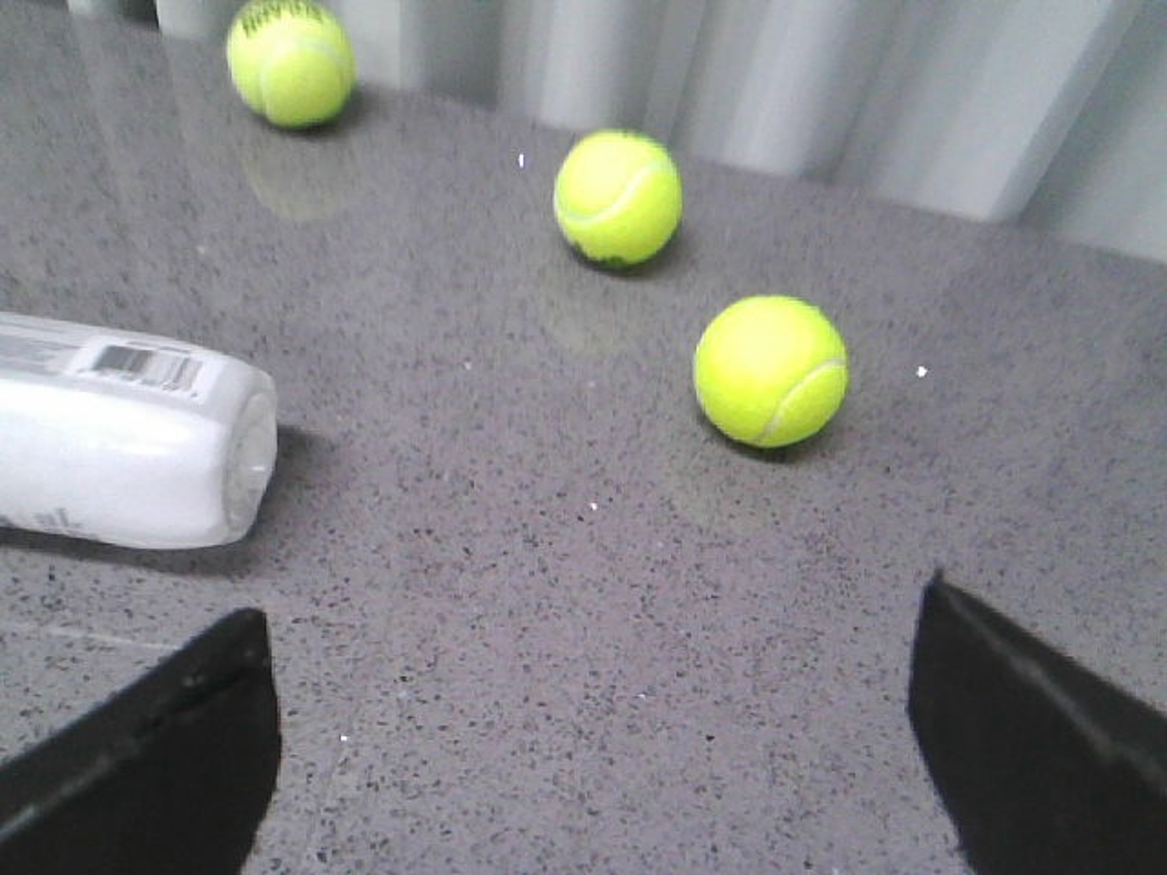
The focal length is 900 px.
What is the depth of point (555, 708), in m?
0.311
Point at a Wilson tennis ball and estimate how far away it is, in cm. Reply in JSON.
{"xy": [289, 53], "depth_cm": 48.8}
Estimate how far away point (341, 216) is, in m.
0.487
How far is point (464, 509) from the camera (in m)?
0.363
